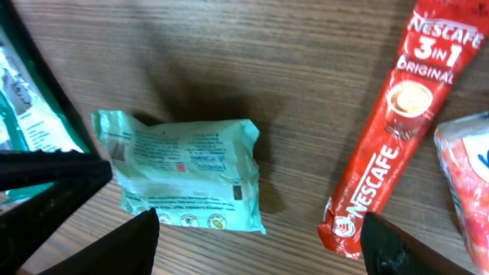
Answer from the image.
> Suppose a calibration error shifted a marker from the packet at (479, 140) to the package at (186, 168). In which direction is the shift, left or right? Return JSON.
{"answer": "left"}
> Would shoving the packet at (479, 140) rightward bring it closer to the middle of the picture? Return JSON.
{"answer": "no"}
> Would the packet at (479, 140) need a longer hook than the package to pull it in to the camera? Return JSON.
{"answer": "no"}
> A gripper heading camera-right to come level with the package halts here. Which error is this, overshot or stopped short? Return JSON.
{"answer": "overshot"}
